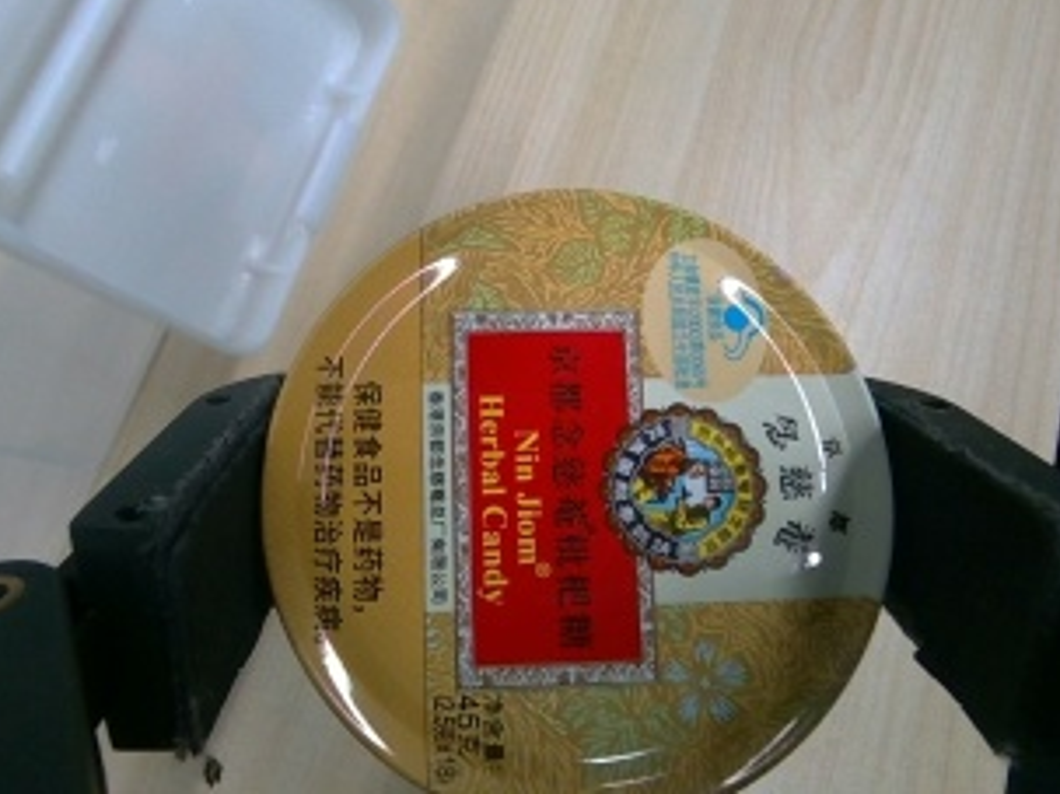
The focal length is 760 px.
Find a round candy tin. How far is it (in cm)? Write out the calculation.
Location: (582, 505)
Edge pixels: (267, 493), (890, 493)
Size in the image = 890 − 267 = 623 px
Physical size ≈ 6.6 cm
Distance = focal length × physical size ÷ size in the image = 760 × 6.6 ÷ 623 = 8.1 cm
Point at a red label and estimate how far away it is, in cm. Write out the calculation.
Location: (554, 578)
Edge pixels: (540, 333), (558, 662)
Size in the image = √((558 − 540)² + (662 − 333)²) = 329 px
Physical size ≈ 3.4 cm
Distance = focal length × physical size ÷ size in the image = 760 × 3.4 ÷ 329 = 7.9 cm
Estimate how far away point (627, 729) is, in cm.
7.6
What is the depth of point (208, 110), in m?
0.117
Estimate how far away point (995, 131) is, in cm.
20.0
